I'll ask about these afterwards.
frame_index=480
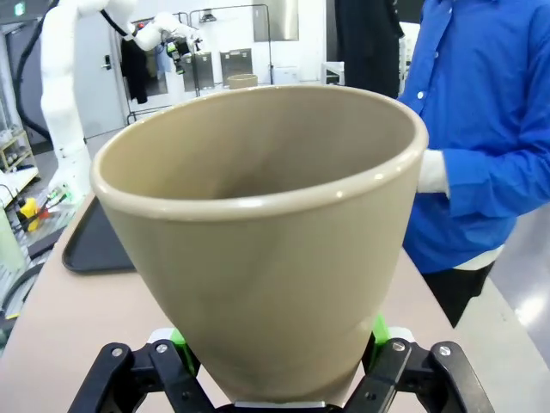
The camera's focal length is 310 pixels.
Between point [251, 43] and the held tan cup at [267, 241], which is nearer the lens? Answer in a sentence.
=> Out of the held tan cup at [267, 241] and point [251, 43], closest to the camera is the held tan cup at [267, 241].
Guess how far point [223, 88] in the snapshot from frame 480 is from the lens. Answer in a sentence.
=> The estimated depth of point [223, 88] in the snapshot from frame 480 from the camera is 3.885 m.
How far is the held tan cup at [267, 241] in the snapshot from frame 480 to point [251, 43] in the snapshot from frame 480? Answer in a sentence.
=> The direct distance between the held tan cup at [267, 241] in the snapshot from frame 480 and point [251, 43] in the snapshot from frame 480 works out to 4.277 m.
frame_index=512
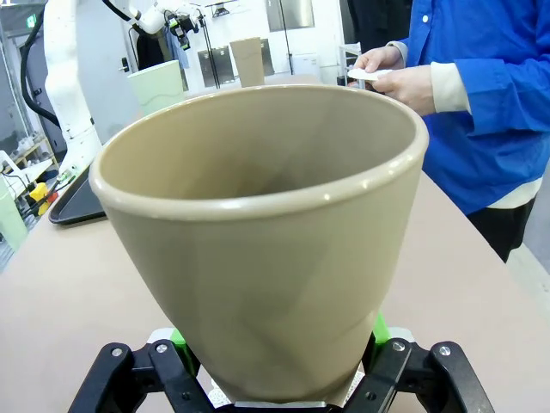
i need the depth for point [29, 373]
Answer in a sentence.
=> Point [29, 373] appears at a camera distance of 0.187 m.
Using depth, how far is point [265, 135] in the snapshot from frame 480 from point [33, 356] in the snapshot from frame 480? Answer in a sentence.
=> The straight-line distance between point [265, 135] in the snapshot from frame 480 and point [33, 356] in the snapshot from frame 480 is 0.415 m.
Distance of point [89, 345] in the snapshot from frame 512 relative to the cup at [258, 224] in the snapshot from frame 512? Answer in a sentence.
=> The Euclidean distance from the cup at [258, 224] in the snapshot from frame 512 to point [89, 345] in the snapshot from frame 512 measures 0.251 m.
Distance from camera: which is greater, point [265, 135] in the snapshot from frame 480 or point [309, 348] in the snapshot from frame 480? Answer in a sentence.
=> Measured from the camera, the farther of point [265, 135] in the snapshot from frame 480 and point [309, 348] in the snapshot from frame 480 is point [265, 135] in the snapshot from frame 480.
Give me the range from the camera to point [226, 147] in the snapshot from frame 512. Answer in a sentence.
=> Relative to the camera, point [226, 147] in the snapshot from frame 512 sits at a depth of 0.116 m.
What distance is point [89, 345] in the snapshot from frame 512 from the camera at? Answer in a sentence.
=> Point [89, 345] in the snapshot from frame 512 is at a depth of 0.213 m.
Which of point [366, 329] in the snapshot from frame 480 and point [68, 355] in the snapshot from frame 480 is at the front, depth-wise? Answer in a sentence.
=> Out of point [366, 329] in the snapshot from frame 480 and point [68, 355] in the snapshot from frame 480, closest to the camera is point [366, 329] in the snapshot from frame 480.
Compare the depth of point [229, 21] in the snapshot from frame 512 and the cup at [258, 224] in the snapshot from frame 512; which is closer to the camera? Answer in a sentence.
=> In the comparison between point [229, 21] in the snapshot from frame 512 and the cup at [258, 224] in the snapshot from frame 512, the closer to the camera is the cup at [258, 224] in the snapshot from frame 512.
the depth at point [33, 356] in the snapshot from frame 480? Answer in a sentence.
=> Point [33, 356] in the snapshot from frame 480 is at a depth of 0.286 m.
